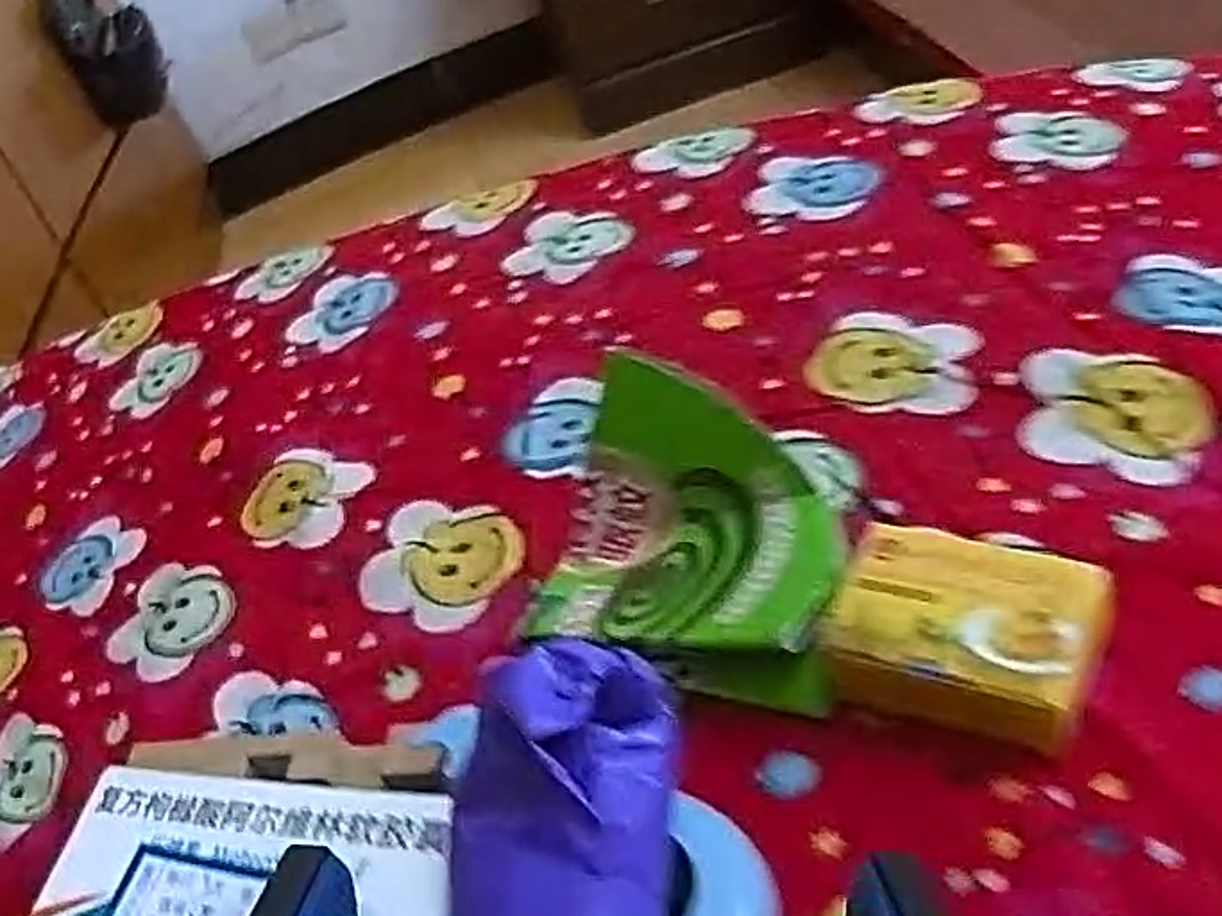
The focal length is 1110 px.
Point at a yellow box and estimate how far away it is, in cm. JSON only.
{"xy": [938, 625], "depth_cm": 16.7}
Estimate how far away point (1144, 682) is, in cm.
16.5
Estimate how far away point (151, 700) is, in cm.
23.9
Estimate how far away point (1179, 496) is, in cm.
18.9
